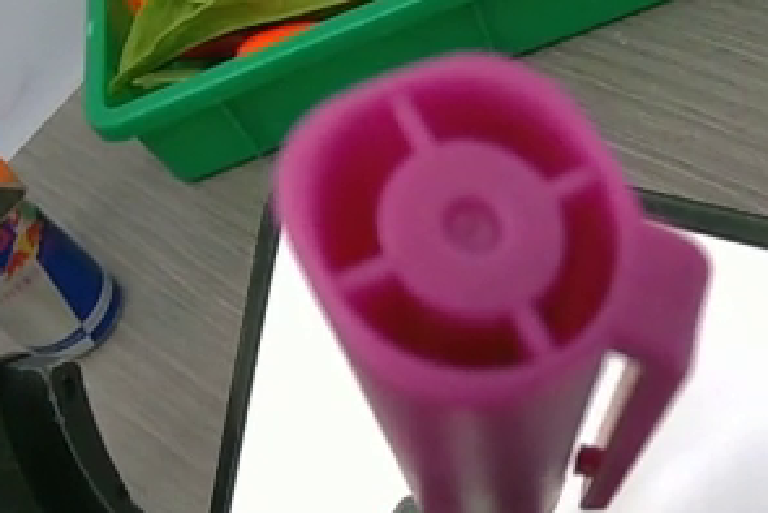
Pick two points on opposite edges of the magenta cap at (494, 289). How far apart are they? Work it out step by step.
True size ≈ 1.6 cm
Opposite edges: (348, 363), (644, 215)
Apparent size = √((644 − 348)² + (363 − 215)²) = 331 px
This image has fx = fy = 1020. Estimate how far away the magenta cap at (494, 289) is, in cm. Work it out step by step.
Depth = focal length × true size / apparent size = 1020 × 1.6 / 331 = 4.9 cm
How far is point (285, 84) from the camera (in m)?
0.458
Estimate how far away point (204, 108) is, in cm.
45.8
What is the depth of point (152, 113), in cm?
45.0
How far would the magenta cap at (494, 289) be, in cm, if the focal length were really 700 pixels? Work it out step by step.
Depth = focal length × true size / apparent size = 700 × 1.6 / 331 = 3.4 cm
